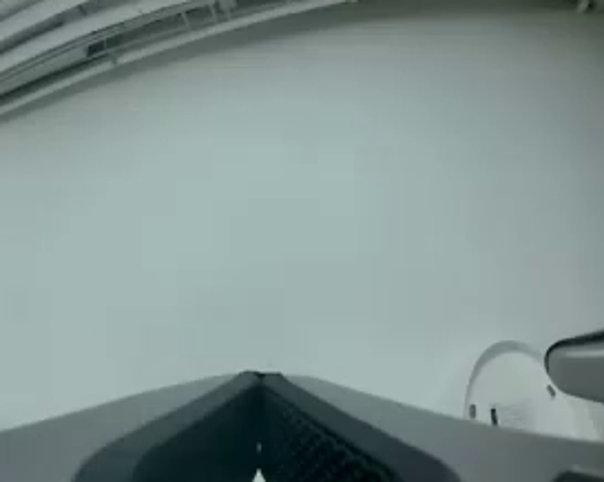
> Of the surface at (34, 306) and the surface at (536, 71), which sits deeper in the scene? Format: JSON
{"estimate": "surface at (536, 71)"}
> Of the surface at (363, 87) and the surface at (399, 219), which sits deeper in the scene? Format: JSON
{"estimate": "surface at (363, 87)"}
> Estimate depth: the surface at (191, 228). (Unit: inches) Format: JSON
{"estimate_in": 46.7}
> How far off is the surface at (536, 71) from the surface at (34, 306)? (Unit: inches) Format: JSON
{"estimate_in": 97.0}
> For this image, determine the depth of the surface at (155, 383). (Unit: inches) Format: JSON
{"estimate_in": 40.6}
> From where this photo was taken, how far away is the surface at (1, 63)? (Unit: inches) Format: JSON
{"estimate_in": 46.4}
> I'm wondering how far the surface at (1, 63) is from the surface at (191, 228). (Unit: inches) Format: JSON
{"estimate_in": 57.1}
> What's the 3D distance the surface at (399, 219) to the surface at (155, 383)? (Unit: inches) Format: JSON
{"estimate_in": 39.6}
